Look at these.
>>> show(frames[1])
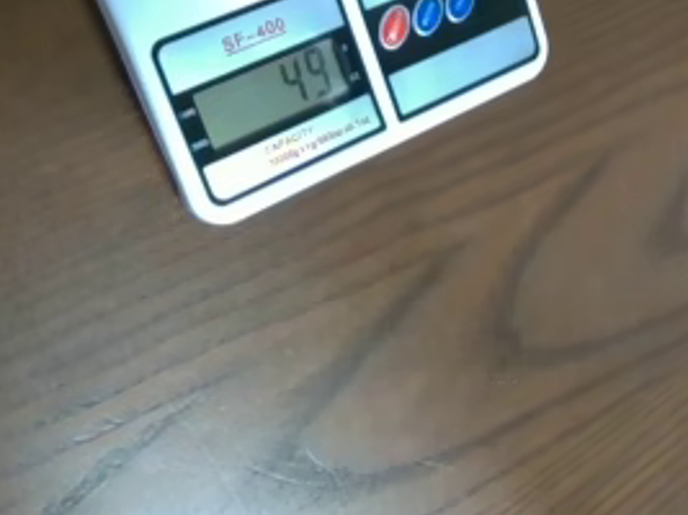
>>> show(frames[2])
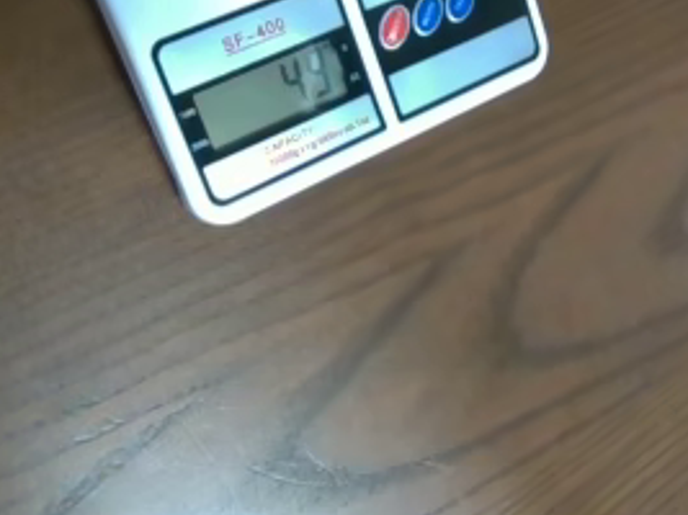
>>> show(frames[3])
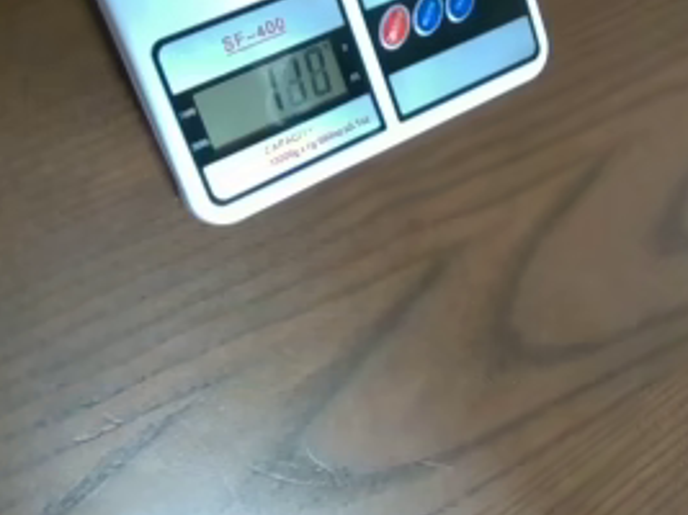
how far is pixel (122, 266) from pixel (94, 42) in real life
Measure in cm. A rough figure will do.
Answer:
7 centimeters
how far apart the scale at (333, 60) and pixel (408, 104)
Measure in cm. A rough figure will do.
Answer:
3 centimeters
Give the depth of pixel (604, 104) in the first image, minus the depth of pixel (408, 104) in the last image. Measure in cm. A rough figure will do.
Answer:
6 centimeters
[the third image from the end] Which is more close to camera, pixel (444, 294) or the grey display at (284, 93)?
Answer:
the grey display at (284, 93)
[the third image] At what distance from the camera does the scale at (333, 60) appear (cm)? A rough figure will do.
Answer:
28 centimeters
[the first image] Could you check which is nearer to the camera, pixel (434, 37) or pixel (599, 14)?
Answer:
pixel (434, 37)
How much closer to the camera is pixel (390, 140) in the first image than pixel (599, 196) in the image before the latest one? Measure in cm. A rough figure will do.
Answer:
6 centimeters
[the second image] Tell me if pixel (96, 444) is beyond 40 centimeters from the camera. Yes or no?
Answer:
no
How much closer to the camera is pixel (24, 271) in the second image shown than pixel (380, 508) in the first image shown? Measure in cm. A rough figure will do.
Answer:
5 centimeters
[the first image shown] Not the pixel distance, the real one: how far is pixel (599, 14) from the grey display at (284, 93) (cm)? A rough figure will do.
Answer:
15 centimeters
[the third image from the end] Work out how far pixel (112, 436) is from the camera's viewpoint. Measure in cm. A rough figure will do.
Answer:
27 centimeters
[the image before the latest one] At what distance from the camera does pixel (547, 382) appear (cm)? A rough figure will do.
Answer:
34 centimeters
